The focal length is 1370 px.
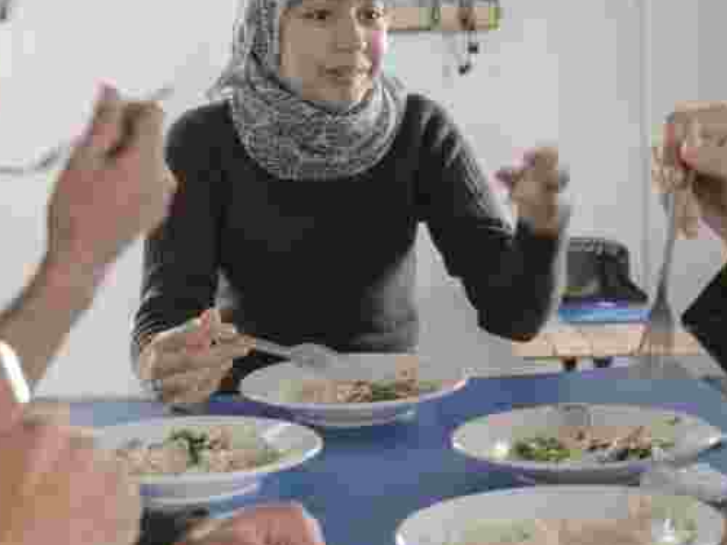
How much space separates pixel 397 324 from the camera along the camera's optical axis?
284 cm

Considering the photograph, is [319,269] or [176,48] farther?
[176,48]

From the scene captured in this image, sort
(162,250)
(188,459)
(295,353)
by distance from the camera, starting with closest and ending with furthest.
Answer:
(188,459), (295,353), (162,250)

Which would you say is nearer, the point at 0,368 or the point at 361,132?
the point at 0,368

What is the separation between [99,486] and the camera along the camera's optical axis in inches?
33.2

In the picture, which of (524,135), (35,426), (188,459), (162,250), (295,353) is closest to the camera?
(35,426)

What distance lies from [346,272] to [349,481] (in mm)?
1169

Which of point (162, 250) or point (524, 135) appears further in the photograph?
point (524, 135)

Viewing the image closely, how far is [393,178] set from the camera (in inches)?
113

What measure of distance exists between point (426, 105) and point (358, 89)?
0.22m

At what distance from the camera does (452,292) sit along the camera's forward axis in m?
4.55

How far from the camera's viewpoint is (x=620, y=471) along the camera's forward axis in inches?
59.3

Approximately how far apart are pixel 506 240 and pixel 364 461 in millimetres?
1163

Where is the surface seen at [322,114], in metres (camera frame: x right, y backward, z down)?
(-0.08, -2.77, -0.32)

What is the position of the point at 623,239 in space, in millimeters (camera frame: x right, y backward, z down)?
(887, -4645, -114)

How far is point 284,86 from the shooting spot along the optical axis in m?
2.86

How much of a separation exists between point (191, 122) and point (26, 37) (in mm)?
1959

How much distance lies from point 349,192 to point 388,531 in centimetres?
147

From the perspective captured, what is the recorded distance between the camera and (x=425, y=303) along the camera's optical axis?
4.56 m

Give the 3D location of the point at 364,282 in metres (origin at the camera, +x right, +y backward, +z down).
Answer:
(0.00, -2.78, 0.02)

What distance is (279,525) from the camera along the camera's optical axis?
1224mm

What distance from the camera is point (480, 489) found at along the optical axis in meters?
1.57

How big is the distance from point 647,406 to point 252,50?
1.32m
